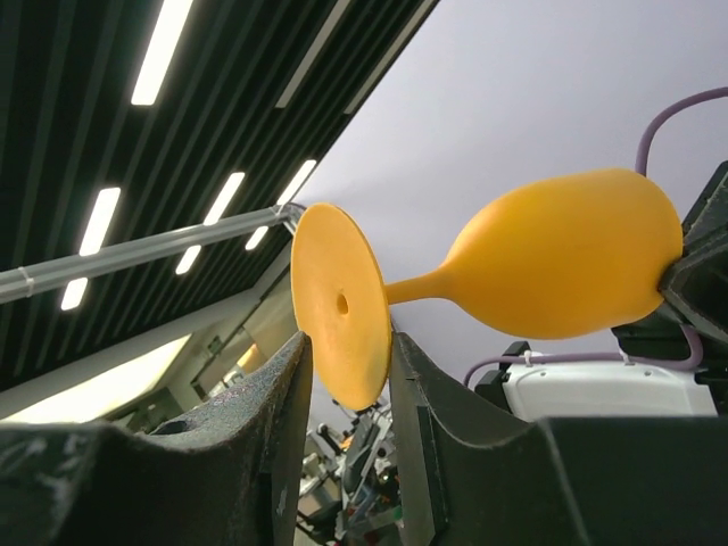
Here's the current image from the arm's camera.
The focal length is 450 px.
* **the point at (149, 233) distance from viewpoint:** 2.904 m
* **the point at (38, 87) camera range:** 1.728 m
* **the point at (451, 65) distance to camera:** 0.753 m
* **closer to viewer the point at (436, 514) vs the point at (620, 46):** the point at (436, 514)
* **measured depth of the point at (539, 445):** 0.037 m
